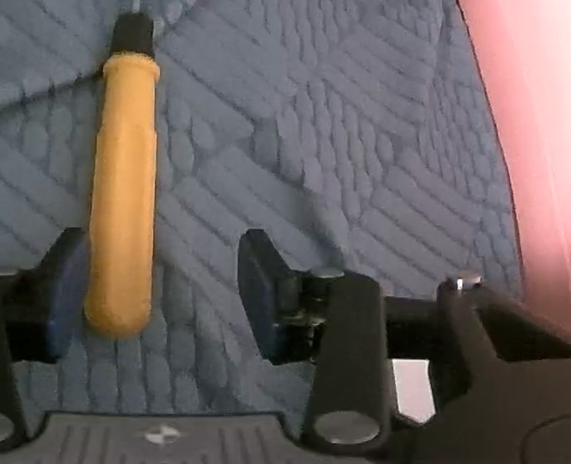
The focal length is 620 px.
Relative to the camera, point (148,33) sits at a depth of 223 mm.
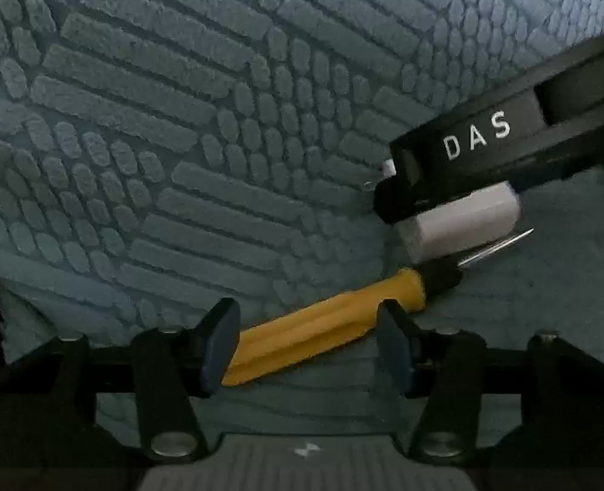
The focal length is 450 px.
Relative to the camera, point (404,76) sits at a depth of 189 mm.
